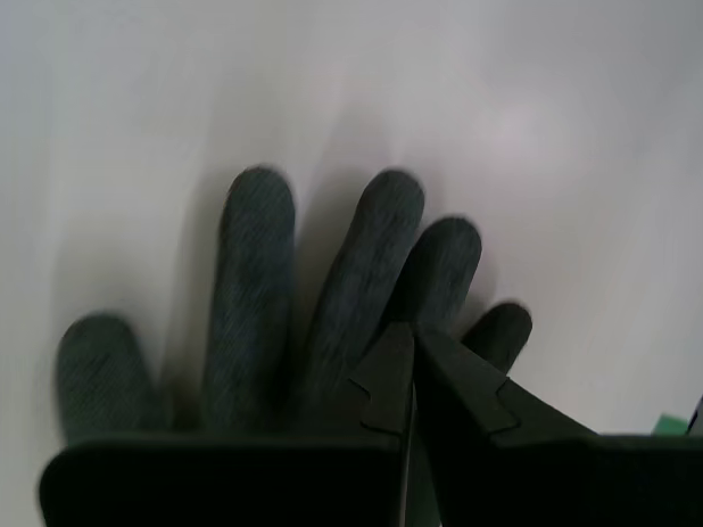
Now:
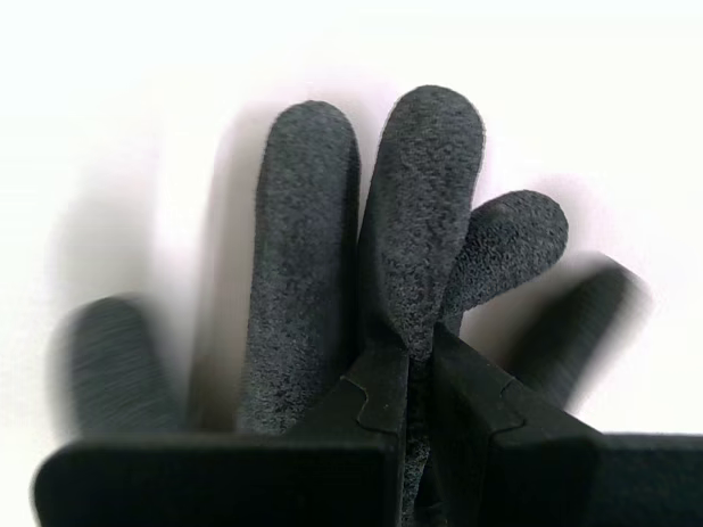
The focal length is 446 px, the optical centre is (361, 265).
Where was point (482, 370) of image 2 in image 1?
on the gripper
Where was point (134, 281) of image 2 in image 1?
[118, 296]
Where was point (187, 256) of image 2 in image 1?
[162, 276]
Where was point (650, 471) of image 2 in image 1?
on the gripper
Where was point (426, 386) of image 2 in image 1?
on the gripper
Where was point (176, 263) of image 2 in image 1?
[154, 281]
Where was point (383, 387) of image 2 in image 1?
on the gripper
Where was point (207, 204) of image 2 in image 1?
[181, 235]
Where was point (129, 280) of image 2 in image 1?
[113, 295]
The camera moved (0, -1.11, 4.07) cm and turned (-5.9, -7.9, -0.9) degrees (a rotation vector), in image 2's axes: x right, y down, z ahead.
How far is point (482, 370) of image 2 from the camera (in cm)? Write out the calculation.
Match in image 1: it moves with the camera, so can't triangulate
Depth by eye ≈ 7.6 cm
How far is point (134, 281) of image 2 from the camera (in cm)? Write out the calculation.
Match in image 1: (118, 296)
Lens distortion: small
Corrected for the turn = (118, 296) rotated by (5.9, 7.9, 0.9) degrees = (193, 246)
Disparity in x = 193 − 134 = 59 px
Pixels from centre = 193 − 361 = -168 px
Depth = (focal length × move right − pixels from centre × move ahead) ÷ disparity = (446 × 0 − (-168) × 4.07) ÷ 59 = (0 − (-683.76)) ÷ 59 = 683.76 ÷ 59 = 11.6 cm
